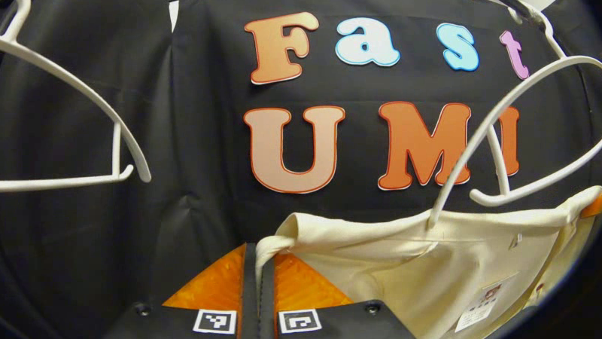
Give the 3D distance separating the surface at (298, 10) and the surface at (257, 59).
I'd say 308 mm.

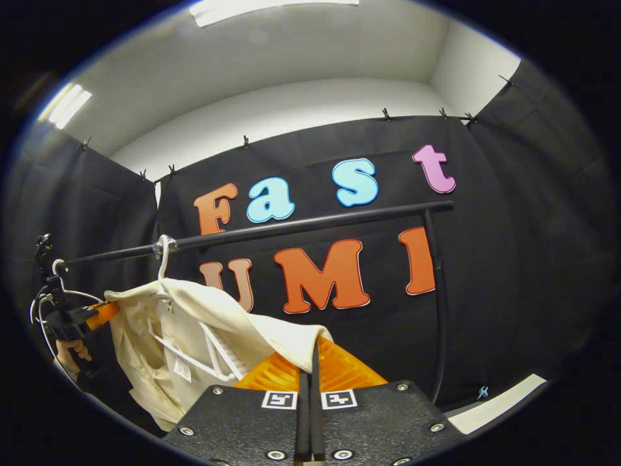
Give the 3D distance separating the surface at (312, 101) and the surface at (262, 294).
I'd say 1954 mm.

